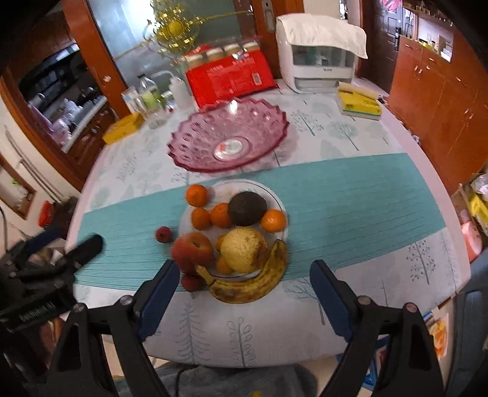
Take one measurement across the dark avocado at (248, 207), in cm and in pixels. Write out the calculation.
Real size ≈ 6.3 cm
Opposite edges: (228, 212), (267, 204)
Size in the image = √((267 − 228)² + (212 − 204)²) = 40 px
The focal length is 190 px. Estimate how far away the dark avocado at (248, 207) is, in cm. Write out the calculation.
Depth = focal length × real size / size in the image = 190 × 6.3 / 40 = 29.9 cm
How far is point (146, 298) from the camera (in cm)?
7.5
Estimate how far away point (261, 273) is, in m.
0.259
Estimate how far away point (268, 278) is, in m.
0.254
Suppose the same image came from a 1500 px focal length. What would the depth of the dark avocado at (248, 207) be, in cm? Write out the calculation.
Depth = focal length × real size / size in the image = 1500 × 6.3 / 40 = 236.2 cm
